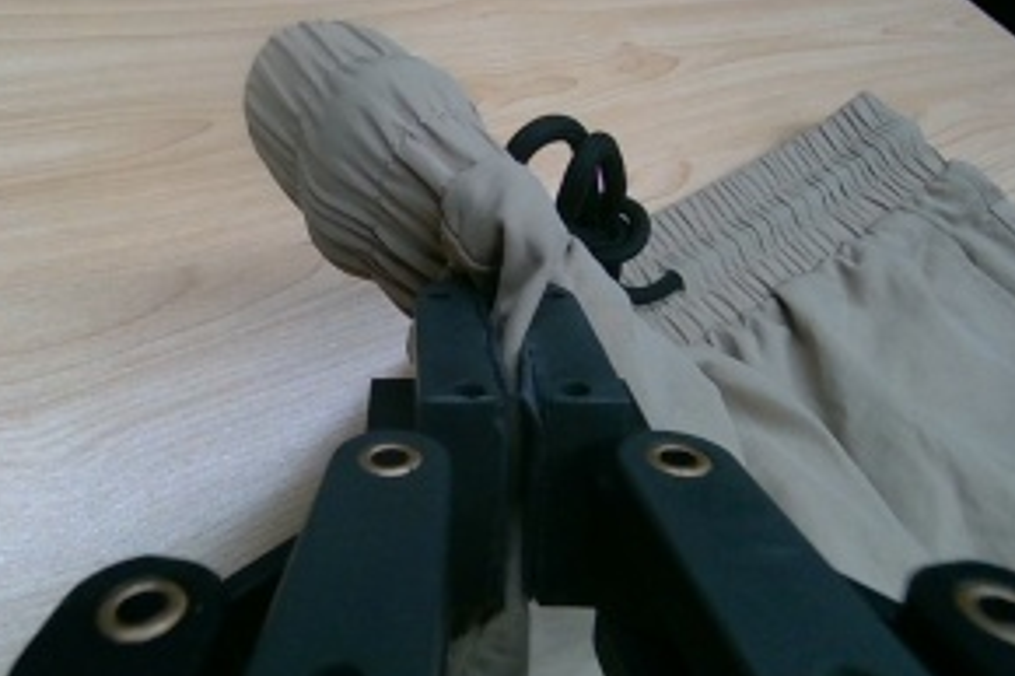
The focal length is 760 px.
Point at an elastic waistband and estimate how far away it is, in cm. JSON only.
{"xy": [743, 232], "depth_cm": 30.1}
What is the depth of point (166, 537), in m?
0.18
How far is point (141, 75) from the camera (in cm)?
27.1
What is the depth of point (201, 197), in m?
0.24
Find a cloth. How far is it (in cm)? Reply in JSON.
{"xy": [890, 348], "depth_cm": 28.1}
